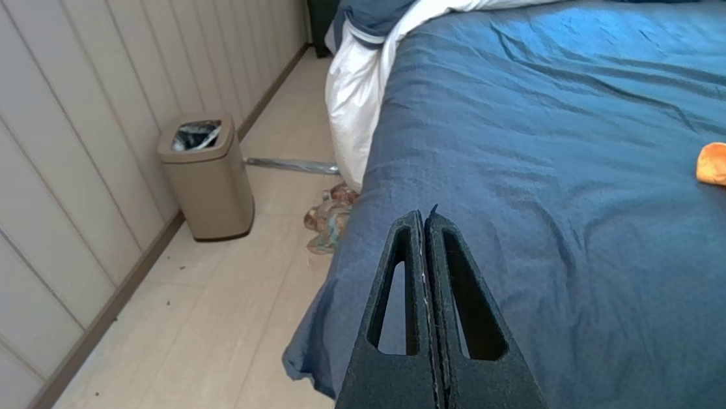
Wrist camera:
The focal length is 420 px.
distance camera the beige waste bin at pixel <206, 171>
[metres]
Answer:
0.928 metres.
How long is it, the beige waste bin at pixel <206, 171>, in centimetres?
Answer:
30.6 centimetres.
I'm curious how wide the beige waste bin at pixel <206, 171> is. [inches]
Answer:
6.4 inches.
